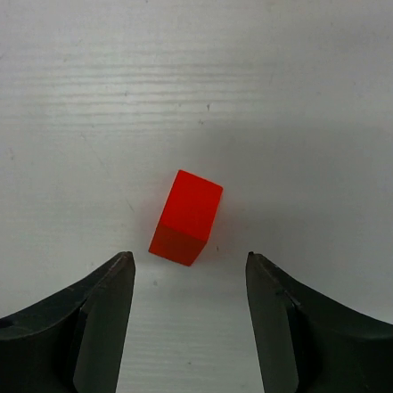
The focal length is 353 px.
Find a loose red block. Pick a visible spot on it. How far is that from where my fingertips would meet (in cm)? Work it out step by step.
Where the fingertips would meet: at (188, 261), depth ≈ 14.9 cm
Loose red block: at (187, 217), depth ≈ 16.7 cm
Ahead = object depth - fingertip depth = 16.7 - 14.9 = 1.8 cm
Right of the fingertips ≈ 0.0 cm
Down from the fingertips ≈ -1.9 cm
Straight-line distance = √(ahead² + right² + down²) = √(1.8² + 0.0² + (-1.9)²) = 2.6 cm
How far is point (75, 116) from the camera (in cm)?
17.6
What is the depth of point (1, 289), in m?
0.200
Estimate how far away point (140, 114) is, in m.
0.175
